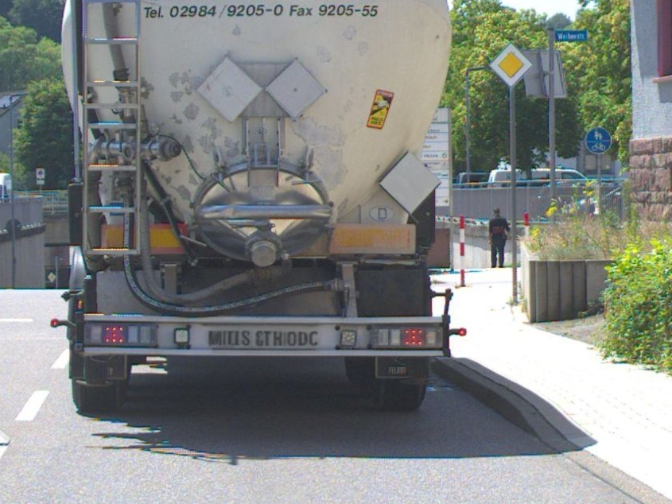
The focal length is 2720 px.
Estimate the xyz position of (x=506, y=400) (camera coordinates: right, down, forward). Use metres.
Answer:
(1.28, 1.10, 20.43)

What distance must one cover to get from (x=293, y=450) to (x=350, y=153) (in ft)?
6.11

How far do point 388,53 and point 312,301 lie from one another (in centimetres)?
162

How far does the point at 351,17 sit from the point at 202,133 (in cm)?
116

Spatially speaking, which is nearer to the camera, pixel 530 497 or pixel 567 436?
pixel 530 497

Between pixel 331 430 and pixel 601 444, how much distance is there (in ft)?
6.99

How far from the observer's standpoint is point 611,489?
14327mm

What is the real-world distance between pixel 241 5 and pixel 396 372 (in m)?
3.70

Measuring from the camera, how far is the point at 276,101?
1669 cm

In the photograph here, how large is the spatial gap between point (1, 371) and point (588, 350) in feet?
16.7

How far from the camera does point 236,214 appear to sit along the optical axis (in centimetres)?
1632

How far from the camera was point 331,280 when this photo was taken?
688 inches

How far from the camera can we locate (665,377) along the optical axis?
20517 millimetres

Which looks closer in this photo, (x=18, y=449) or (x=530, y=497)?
(x=530, y=497)

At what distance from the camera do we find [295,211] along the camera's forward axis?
646 inches

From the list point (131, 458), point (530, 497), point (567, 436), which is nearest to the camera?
point (530, 497)

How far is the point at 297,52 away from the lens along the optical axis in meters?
16.7

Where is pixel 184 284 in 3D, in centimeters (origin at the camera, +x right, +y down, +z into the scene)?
(-95, 21, 1725)

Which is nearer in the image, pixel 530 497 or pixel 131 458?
pixel 530 497

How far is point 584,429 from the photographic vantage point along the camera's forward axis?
17451 millimetres

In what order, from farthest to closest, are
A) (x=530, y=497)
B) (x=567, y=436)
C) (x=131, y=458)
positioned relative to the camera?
(x=567, y=436)
(x=131, y=458)
(x=530, y=497)

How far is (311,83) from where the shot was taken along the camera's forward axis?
16.7 meters

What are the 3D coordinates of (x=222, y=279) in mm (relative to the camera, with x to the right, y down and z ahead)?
(-725, 171, 17416)
